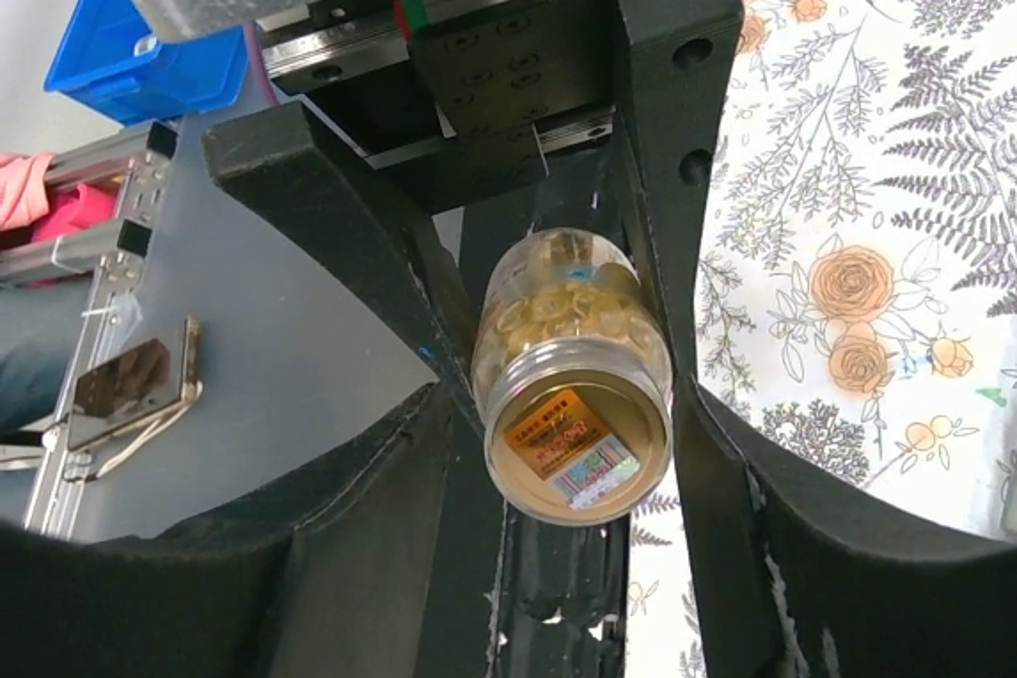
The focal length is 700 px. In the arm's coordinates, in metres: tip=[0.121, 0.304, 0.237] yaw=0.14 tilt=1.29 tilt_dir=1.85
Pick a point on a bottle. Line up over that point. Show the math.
Bottle: at (574, 378)
Going straight down, the gripper lands at: (562, 397)
Error right in the image ≈ 0.005 m
Error up in the image ≈ 0.002 m
Image right, in the arm's axes = (cos(yaw), sin(yaw)) = (cos(0.14), sin(0.14)) = (0.990, 0.140)
Image up, in the arm's axes = (-sin(yaw), cos(yaw)) = (-0.140, 0.990)
Move = error right × image right + error up × image up = 0.005 × (0.990, 0.140) + 0.002 × (-0.140, 0.990) = (0.005, 0.003) m
Goal = tip + move = (0.121, 0.304) + (0.005, 0.003) = (0.126, 0.307) m
Distance to move = √(0.005² + 0.003²) = 0.006 m
Already lined up (within 0.02 m)? 0.006 < 0.02, so yes
